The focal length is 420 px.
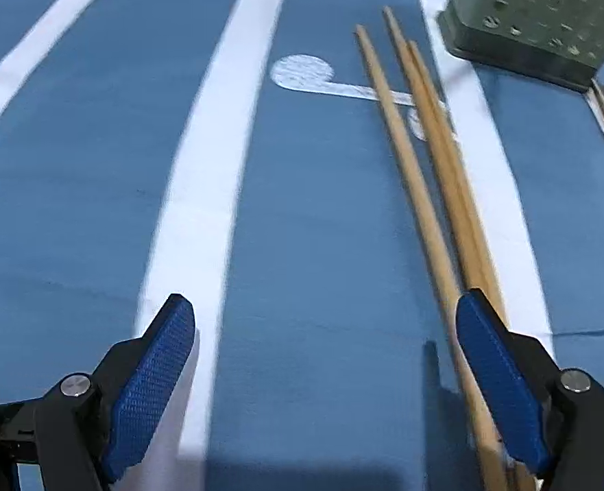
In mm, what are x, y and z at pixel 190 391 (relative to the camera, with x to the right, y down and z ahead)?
(-36, 48, 129)

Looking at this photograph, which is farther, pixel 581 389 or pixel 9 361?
pixel 9 361

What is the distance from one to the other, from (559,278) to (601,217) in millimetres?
62

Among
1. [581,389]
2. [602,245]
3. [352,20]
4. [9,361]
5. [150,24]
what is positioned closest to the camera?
[581,389]

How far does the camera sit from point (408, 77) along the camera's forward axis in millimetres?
223

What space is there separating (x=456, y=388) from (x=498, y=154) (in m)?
0.129

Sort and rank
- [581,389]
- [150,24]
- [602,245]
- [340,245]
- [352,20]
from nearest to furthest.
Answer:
[581,389] → [340,245] → [602,245] → [150,24] → [352,20]

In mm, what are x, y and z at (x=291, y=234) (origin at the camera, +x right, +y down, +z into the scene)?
(-4, -4, 163)

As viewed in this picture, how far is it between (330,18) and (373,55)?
0.048m

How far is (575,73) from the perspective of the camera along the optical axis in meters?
0.246

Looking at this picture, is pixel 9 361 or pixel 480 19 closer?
pixel 9 361

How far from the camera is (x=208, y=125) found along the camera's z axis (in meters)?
0.185

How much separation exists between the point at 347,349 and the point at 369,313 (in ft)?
0.053

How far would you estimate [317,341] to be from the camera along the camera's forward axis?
143 mm

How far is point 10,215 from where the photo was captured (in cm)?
14.6

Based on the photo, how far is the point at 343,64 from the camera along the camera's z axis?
0.222m

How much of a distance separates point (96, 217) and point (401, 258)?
12.2cm

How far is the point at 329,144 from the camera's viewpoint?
18.9 cm

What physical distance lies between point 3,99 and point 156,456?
0.189 meters

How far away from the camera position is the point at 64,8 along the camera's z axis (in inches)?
8.64

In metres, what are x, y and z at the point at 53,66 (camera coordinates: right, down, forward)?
(-0.141, -0.093, 0.191)

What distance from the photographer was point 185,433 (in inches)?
4.79

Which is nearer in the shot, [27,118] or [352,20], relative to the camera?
[27,118]
